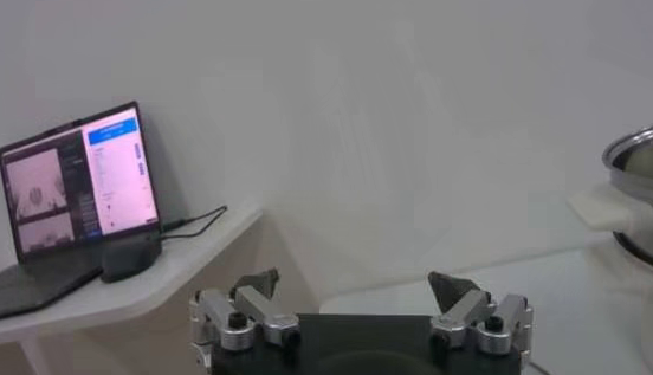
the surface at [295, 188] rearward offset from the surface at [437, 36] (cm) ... 10.7
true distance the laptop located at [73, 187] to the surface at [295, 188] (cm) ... 44.1
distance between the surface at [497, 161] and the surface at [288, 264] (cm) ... 41.3
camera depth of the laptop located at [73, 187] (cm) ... 77.1
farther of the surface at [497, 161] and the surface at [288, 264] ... surface at [288, 264]
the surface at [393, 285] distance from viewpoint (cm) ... 68.7
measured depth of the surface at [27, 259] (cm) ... 80.8
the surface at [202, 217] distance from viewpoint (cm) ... 74.8
